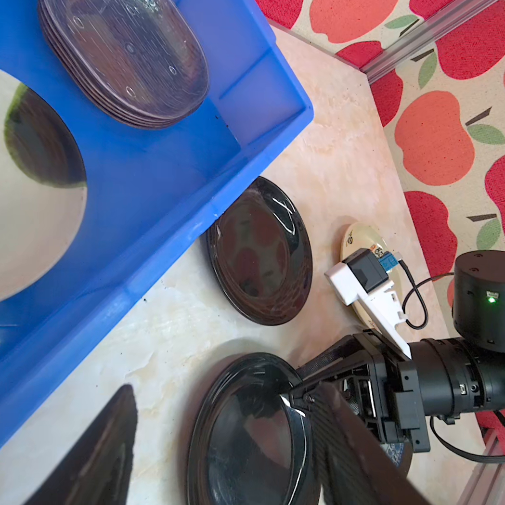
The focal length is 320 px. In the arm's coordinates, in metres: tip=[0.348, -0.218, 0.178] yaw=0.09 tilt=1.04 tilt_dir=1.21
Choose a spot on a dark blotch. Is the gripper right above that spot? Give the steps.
Dark blotch: pixel (46, 142)
Going straight down, the gripper lands at: (74, 385)
Gap right in the image: about -0.051 m
Gap up in the image: about 0.145 m
Image right, in the arm's axes = (cos(yaw), sin(yaw)) = (cos(0.09), sin(0.09)) = (0.996, 0.090)
Image up, in the arm's axes = (-sin(yaw), cos(yaw)) = (-0.090, 0.996)
Move = gap right * image right + gap up * image up = -0.051 * (0.996, 0.090) + 0.145 * (-0.090, 0.996) = (-0.064, 0.140) m
Goal = tip + move = (0.348, -0.218) + (-0.064, 0.140) = (0.284, -0.078) m
Distance to move = sqrt((-0.064)^2 + 0.140^2) = 0.154 m
Lined up (within 0.02 m)? 0.154 >= 0.02, so no
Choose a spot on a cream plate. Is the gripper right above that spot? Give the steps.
Cream plate: pixel (359, 236)
Going straight down, the gripper lands at: (74, 385)
Gap right in the image: about 0.371 m
Gap up in the image: about 0.178 m
Image right, in the arm's axes = (cos(yaw), sin(yaw)) = (cos(0.09), sin(0.09)) = (0.996, 0.090)
Image up, in the arm's axes = (-sin(yaw), cos(yaw)) = (-0.090, 0.996)
Move = gap right * image right + gap up * image up = 0.371 * (0.996, 0.090) + 0.178 * (-0.090, 0.996) = (0.353, 0.211) m
Goal = tip + move = (0.348, -0.218) + (0.353, 0.211) = (0.701, -0.007) m
Distance to move = sqrt(0.353^2 + 0.211^2) = 0.411 m
Lined up (within 0.02 m)? 0.411 >= 0.02, so no
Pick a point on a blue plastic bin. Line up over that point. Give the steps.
Blue plastic bin: pixel (271, 96)
Going straight down, the gripper lands at: (74, 385)
Gap right in the image: about 0.126 m
Gap up in the image: about 0.245 m
Image right, in the arm's axes = (cos(yaw), sin(yaw)) = (cos(0.09), sin(0.09)) = (0.996, 0.090)
Image up, in the arm's axes = (-sin(yaw), cos(yaw)) = (-0.090, 0.996)
Move = gap right * image right + gap up * image up = 0.126 * (0.996, 0.090) + 0.245 * (-0.090, 0.996) = (0.103, 0.255) m
Goal = tip + move = (0.348, -0.218) + (0.103, 0.255) = (0.451, 0.037) m
Distance to move = sqrt(0.103^2 + 0.255^2) = 0.275 m
Lined up before moving (within 0.02 m)? 0.275 >= 0.02, so no
